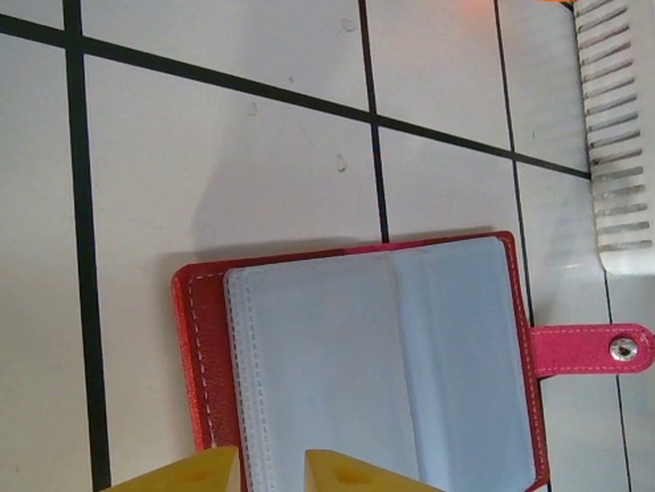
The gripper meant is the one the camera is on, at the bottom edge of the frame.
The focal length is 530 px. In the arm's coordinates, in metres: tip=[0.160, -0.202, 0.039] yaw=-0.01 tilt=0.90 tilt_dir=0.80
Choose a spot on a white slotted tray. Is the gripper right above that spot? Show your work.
White slotted tray: at (641, 190)
Going straight down, the gripper lands at: (178, 450)
Gap right in the picture ≈ 0.256 m
Gap up in the picture ≈ 0.109 m
Picture right, in the arm's axes = (cos(yaw), sin(yaw)) = (cos(-0.01), sin(-0.01)) = (1.000, -0.010)
Picture up, in the arm's axes = (-sin(yaw), cos(yaw)) = (0.010, 1.000)
Move = gap right · picture right + gap up · picture up = 0.256 · (1.000, -0.010) + 0.109 · (0.010, 1.000) = (0.257, 0.106) m
Goal = tip + move = (0.160, -0.202) + (0.257, 0.106) = (0.417, -0.096) m
Distance to move = √(0.257² + 0.106²) = 0.278 m
Lined up (within 0.02 m)? 0.278 ≥ 0.02, so no
